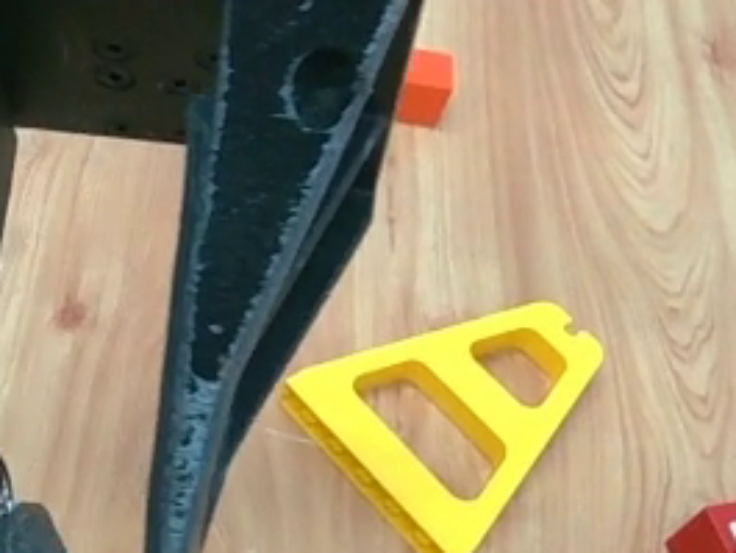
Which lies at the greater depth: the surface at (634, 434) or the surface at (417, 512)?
The surface at (634, 434)
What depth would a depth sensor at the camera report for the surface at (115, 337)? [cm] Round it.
49 cm
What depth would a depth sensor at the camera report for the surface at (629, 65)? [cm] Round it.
68 cm
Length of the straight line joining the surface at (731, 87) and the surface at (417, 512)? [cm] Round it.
33 cm
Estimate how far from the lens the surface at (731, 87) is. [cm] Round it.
69 cm
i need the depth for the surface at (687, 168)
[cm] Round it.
64 cm
